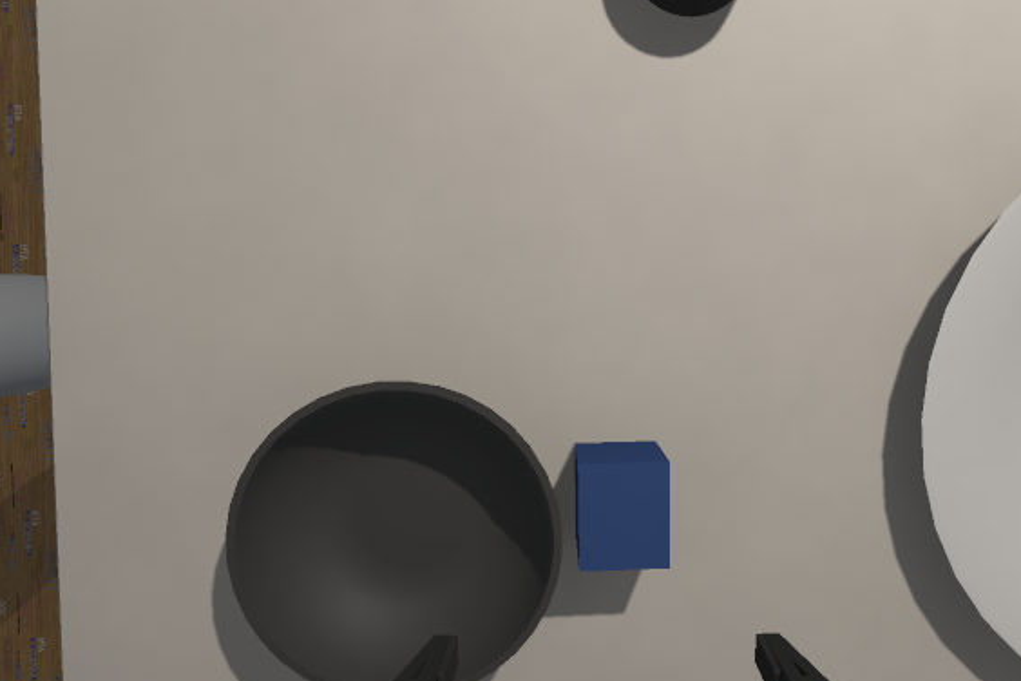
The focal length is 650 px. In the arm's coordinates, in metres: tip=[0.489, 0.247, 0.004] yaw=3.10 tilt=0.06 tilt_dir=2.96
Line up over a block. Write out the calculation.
Block: pixel (621, 506)
Where the gripper would land: (587, 519)
Error right in the picture ≈ 0.012 m
Error up in the picture ≈ 0.004 m
Picture right, in the arm's axes = (cos(yaw), sin(yaw)) = (cos(3.10), sin(3.10)) = (-0.999, 0.042)
Picture up, in the arm's axes = (-sin(yaw), cos(yaw)) = (-0.042, -0.999)
Move = error right × picture right + error up × picture up = 0.012 × (-0.999, 0.042) + 0.004 × (-0.042, -0.999) = (-0.012, -0.003) m
New position = tip + move = (0.489, 0.247) + (-0.012, -0.003) = (0.477, 0.244) m
Length of the move = √((-0.012)² + (-0.003)²) = 0.012 m
Lined up already (within 0.02 m)? 0.012 < 0.02, so yes
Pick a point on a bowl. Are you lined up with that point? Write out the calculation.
Bowl: pixel (393, 537)
Where the gripper would land: (587, 519)
Error right in the picture ≈ -0.074 m
Error up in the picture ≈ -0.015 m
Picture right, in the arm's axes = (cos(yaw), sin(yaw)) = (cos(3.10), sin(3.10)) = (-0.999, 0.042)
Picture up, in the arm's axes = (-sin(yaw), cos(yaw)) = (-0.042, -0.999)
Move = error right × picture right + error up × picture up = -0.074 × (-0.999, 0.042) + (-0.015) × (-0.042, -0.999) = (0.075, 0.012) m
New position = tip + move = (0.489, 0.247) + (0.075, 0.012) = (0.564, 0.259) m
Length of the move = √(0.075² + 0.012²) = 0.076 m
Lined up (within 0.02 m)? 0.076 ≥ 0.02, so no
